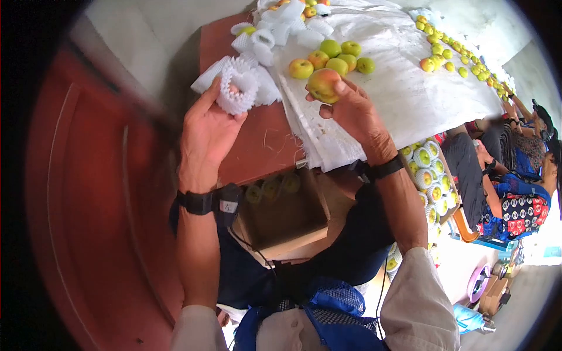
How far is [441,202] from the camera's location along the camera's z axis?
1.919 feet

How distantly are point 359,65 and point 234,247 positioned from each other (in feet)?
2.16

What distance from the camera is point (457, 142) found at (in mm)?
511

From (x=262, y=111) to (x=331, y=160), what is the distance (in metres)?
0.21

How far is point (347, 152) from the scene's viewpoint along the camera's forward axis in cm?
40.5

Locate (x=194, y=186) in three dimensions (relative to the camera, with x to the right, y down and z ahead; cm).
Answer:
(-15.0, 0.8, 23.0)

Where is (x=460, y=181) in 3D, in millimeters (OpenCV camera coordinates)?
(754, 2, 576)

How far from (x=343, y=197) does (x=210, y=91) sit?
2.131 ft

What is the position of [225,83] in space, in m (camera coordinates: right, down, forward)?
(-0.093, -0.125, 0.191)

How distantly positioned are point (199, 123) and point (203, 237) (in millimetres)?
175

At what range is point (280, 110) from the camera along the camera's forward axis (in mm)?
427

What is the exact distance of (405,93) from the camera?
479mm

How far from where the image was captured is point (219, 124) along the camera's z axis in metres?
0.25

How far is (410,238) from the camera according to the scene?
0.29 m

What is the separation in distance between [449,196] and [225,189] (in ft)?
2.79

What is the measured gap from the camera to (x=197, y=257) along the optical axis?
9.50 inches

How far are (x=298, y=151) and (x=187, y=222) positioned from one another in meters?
0.28

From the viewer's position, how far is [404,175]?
30.3 cm
